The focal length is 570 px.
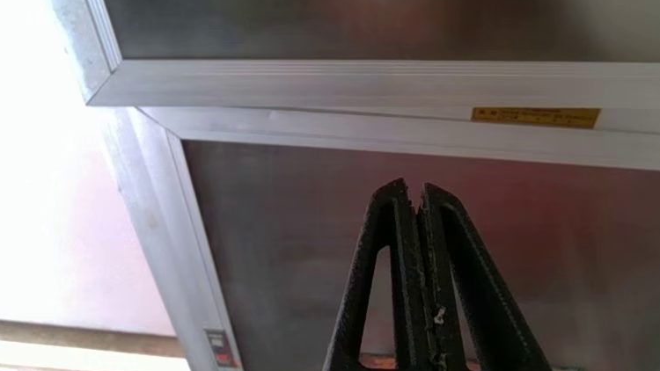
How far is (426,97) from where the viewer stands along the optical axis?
15.72 inches

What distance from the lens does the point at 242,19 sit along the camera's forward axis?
1.275 ft

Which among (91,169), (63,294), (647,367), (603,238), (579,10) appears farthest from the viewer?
(63,294)

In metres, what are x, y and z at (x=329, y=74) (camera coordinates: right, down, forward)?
(0.001, -0.078, 0.403)

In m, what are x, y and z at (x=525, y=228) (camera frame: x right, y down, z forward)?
(0.169, 0.036, 0.476)

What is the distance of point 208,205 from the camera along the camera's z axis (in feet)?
1.70

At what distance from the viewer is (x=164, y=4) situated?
391mm

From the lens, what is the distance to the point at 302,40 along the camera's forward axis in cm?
39.1

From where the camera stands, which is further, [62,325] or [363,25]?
[62,325]

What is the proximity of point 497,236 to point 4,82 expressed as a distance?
63.4 cm

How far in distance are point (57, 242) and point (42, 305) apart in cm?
22.3

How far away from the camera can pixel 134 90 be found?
1.448 ft

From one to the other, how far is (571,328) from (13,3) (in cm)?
70.5

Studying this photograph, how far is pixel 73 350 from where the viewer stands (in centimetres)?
114.6

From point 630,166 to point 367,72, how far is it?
20.7cm

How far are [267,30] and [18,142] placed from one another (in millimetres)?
573

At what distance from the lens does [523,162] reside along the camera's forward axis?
426 millimetres

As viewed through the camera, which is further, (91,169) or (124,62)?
(91,169)

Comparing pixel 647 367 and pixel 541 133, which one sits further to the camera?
pixel 647 367

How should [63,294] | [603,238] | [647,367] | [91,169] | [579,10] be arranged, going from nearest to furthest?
[579,10]
[603,238]
[647,367]
[91,169]
[63,294]

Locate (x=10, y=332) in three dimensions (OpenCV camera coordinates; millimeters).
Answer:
(-638, 295, 1157)

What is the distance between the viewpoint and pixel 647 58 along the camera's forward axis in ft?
1.17

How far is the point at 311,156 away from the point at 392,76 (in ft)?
0.33
